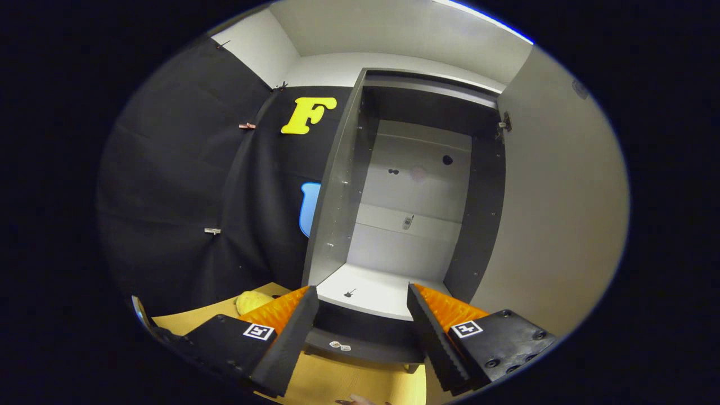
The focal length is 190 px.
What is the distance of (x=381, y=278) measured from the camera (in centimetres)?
51.3

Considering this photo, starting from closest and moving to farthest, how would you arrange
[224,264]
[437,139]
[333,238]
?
[333,238] → [437,139] → [224,264]

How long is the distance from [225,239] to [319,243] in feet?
2.84

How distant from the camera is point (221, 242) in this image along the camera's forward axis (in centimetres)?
80.1

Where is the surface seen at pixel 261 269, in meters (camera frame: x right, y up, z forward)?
(-0.552, -0.395, 0.842)

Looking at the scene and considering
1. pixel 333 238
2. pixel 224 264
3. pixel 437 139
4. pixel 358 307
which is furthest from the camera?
pixel 224 264

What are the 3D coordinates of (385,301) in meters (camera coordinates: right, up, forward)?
(0.056, -0.245, 0.362)

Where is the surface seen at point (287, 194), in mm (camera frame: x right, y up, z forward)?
(-364, 71, 836)

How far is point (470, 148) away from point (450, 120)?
166 millimetres

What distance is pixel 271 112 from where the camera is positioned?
89.9 cm

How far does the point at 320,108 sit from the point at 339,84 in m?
0.24

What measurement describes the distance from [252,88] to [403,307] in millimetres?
1433

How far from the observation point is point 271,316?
0.271 feet

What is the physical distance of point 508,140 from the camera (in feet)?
0.85

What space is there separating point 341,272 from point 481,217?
417 millimetres

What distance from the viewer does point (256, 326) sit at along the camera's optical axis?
6.3 centimetres

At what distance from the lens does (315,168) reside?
81.9 centimetres

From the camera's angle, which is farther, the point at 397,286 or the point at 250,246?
the point at 250,246

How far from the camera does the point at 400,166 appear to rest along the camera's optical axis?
61.5 cm

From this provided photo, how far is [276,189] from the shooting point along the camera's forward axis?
0.85 metres

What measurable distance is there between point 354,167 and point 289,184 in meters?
0.50

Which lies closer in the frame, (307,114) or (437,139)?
(437,139)

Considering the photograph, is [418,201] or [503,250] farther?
[418,201]
